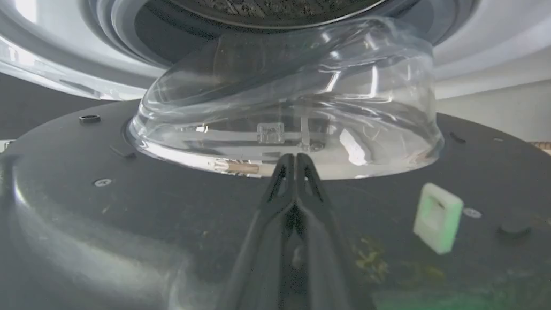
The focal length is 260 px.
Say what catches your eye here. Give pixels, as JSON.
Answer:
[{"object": "washing machine door", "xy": [108, 212]}]

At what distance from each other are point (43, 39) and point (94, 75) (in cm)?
7.9

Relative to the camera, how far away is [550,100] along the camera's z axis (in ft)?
1.33

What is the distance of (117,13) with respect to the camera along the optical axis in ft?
0.62

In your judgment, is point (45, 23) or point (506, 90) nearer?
point (45, 23)

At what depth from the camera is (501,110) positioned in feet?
1.61

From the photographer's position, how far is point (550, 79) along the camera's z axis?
1.291ft

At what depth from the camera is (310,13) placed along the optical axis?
402 mm

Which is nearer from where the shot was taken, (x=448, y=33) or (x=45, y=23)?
(x=45, y=23)

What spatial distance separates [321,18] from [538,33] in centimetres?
26.8

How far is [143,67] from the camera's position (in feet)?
1.11

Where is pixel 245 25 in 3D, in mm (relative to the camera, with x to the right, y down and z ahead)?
(-46, -198, 397)

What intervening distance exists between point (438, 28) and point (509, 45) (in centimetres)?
9.3

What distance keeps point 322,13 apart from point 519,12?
26.1cm

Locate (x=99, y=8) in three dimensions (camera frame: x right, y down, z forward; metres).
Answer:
(-0.125, -0.104, 0.185)

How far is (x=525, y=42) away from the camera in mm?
234

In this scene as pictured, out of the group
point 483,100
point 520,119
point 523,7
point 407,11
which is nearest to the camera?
point 523,7

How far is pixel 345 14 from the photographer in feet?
1.25
